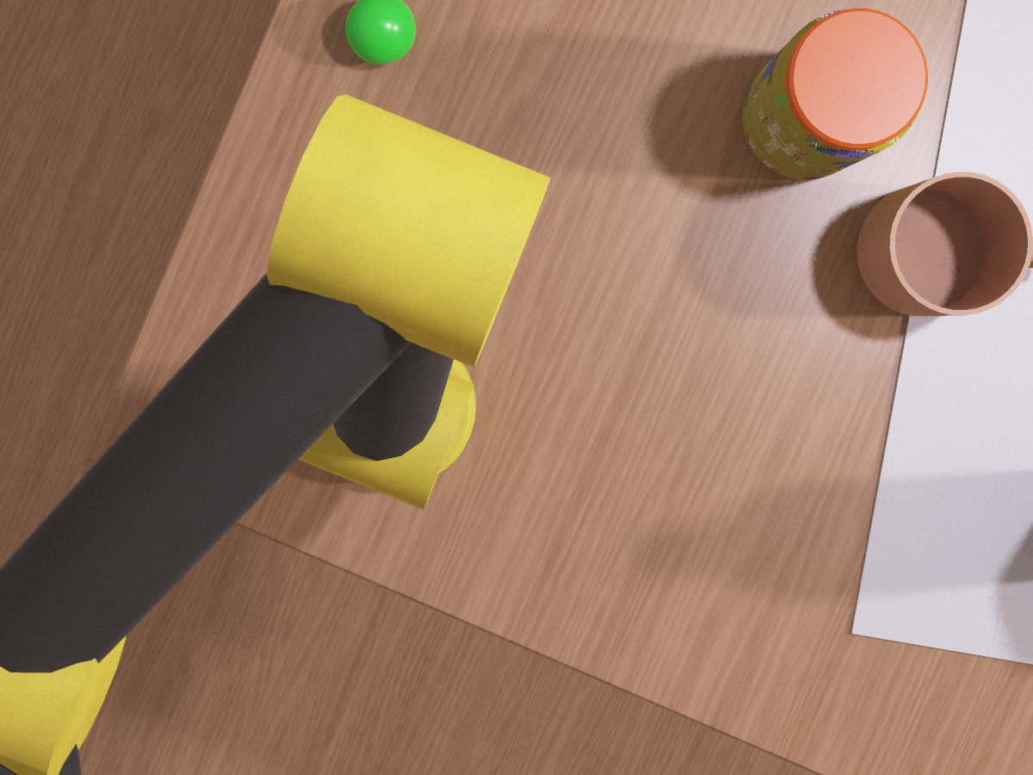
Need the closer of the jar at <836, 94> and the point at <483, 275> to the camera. point at <483, 275>
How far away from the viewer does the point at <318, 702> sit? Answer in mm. 1694
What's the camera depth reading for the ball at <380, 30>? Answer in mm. 892
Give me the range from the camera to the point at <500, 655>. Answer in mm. 1692
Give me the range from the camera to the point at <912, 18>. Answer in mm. 935
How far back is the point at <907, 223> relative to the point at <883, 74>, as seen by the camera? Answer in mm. 144
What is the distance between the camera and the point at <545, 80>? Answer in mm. 936
